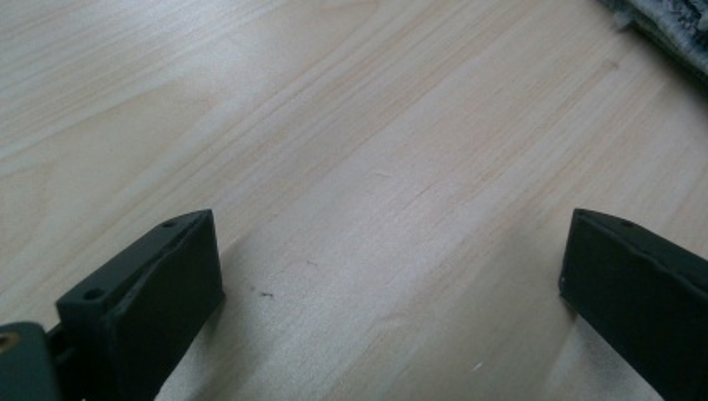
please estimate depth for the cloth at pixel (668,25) About 12.9 cm
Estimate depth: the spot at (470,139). About 12.3 cm
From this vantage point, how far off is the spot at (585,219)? About 8.0 cm
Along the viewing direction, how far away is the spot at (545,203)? About 11.2 cm
